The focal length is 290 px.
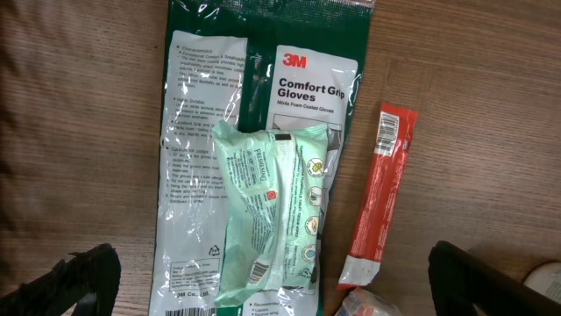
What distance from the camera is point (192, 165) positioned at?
0.639 ft

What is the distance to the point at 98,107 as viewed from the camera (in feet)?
0.656

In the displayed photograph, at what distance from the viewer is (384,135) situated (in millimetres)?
218

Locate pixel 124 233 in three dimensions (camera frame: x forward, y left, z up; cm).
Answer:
(21.3, 11.9, -5.6)

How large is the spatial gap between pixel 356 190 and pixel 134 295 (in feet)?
0.594

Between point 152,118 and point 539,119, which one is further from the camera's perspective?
point 539,119

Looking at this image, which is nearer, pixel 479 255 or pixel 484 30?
pixel 484 30

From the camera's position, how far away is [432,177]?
238 millimetres

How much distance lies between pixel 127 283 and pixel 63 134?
166mm

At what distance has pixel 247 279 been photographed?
0.184m

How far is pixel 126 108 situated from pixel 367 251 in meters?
0.210

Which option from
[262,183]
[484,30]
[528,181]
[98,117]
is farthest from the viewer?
[528,181]

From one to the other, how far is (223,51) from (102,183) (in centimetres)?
13.0

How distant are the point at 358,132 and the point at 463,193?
0.110 m

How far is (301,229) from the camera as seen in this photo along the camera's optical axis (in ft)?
0.608

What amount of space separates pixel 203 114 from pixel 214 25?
0.198ft

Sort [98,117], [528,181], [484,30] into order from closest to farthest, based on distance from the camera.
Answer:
1. [98,117]
2. [484,30]
3. [528,181]

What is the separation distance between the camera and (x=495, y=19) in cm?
22.7

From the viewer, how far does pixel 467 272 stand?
0.075 m

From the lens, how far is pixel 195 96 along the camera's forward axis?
0.191 m

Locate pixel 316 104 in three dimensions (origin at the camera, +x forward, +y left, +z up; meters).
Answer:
(0.203, -0.025, 0.038)

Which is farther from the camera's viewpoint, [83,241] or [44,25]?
[83,241]

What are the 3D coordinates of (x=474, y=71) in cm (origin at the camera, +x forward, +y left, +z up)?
(23.1, -15.8, 7.1)
